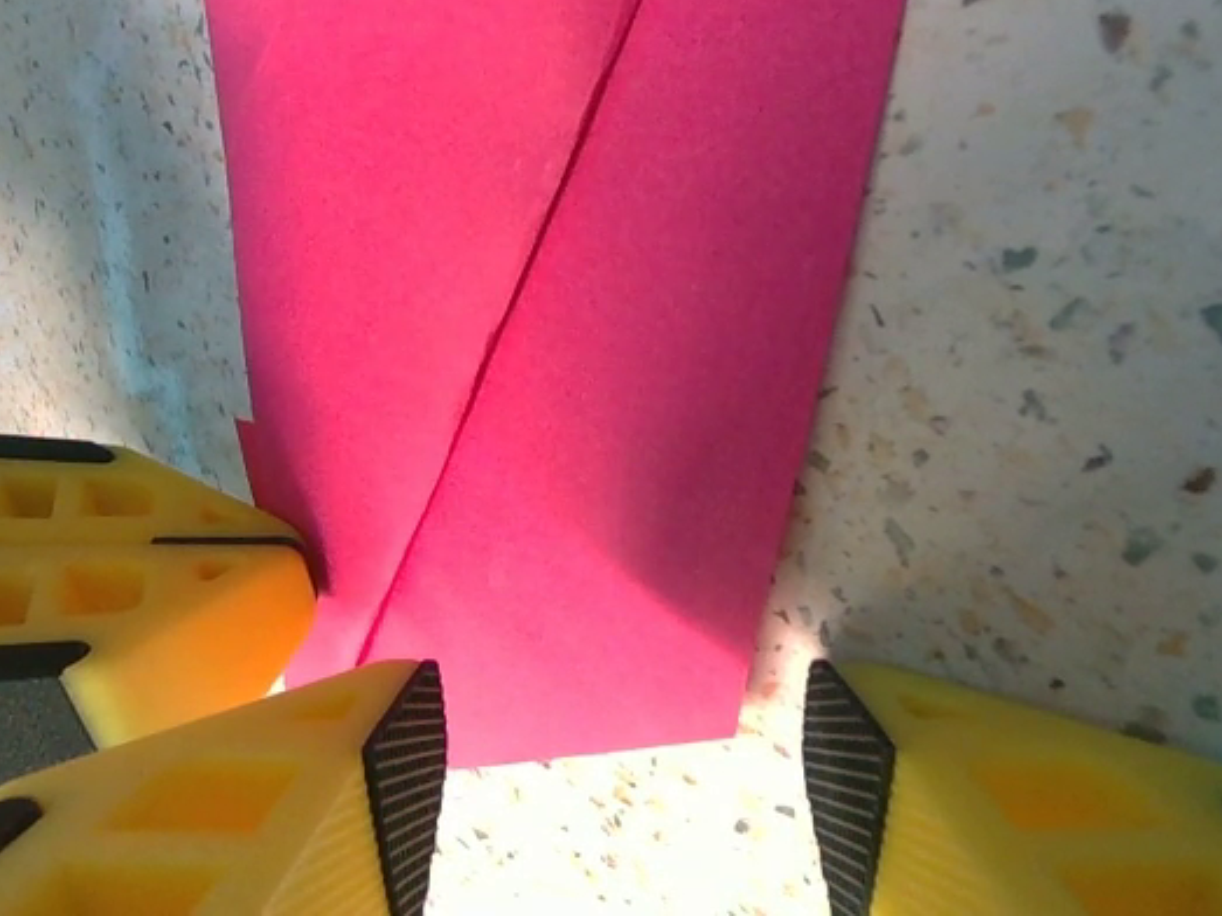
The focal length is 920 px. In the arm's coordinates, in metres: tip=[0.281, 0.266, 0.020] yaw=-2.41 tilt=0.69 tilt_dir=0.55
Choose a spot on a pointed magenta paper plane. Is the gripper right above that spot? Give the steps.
Pointed magenta paper plane: at (552, 50)
Going straight down, the gripper lands at: (696, 643)
Gap right in the image ≈ -0.017 m
Gap up in the image ≈ 0.062 m
Image right, in the arm's axes = (cos(yaw), sin(yaw)) = (cos(-2.41), sin(-2.41)) = (-0.744, -0.668)
Image up, in the arm's axes = (-sin(yaw), cos(yaw)) = (0.668, -0.744)
Move = gap right · image right + gap up · image up = -0.017 · (-0.744, -0.668) + 0.062 · (0.668, -0.744) = (0.054, -0.035) m
New position = tip + move = (0.281, 0.266) + (0.054, -0.035) = (0.335, 0.231) m
Length of the move = √(0.054² + (-0.035)²) = 0.064 m
Lined up (within 0.02 m)? 0.064 ≥ 0.02, so no
